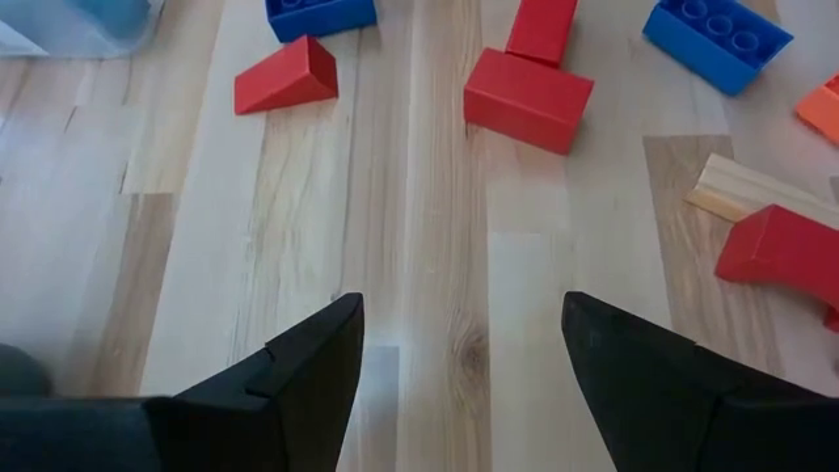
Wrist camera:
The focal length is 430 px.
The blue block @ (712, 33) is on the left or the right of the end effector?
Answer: right
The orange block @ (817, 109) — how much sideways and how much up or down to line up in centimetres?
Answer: right: 19.4 centimeters and up: 4.5 centimeters
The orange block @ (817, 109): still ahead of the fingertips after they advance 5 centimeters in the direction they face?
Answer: yep
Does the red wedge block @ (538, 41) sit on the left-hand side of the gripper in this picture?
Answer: nope
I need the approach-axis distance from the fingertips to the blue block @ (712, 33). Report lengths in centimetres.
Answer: 15.6 centimeters
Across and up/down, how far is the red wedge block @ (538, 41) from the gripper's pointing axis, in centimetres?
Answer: right: 5.0 centimeters and up: 7.8 centimeters
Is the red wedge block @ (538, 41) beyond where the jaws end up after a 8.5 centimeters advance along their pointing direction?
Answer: yep
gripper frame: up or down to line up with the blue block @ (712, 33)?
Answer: up
